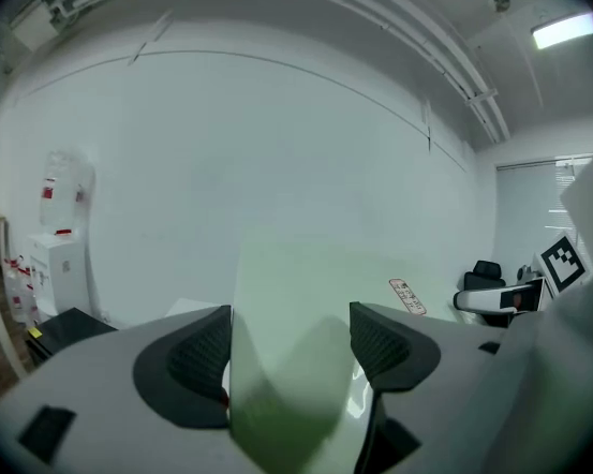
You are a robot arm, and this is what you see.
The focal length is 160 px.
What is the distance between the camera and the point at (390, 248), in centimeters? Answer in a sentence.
The camera is separated from the point at (390, 248) by 106.8 cm.
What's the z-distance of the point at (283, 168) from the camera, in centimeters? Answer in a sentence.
In this image, the depth of the point at (283, 168) is roughly 80.8 cm.
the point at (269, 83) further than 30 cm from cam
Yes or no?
yes
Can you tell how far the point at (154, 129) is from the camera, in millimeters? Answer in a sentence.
Seen from the camera, the point at (154, 129) lies at a depth of 590 mm.
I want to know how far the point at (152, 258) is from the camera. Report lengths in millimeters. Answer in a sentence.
The camera is separated from the point at (152, 258) by 680 mm.
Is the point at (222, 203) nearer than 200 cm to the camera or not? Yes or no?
yes
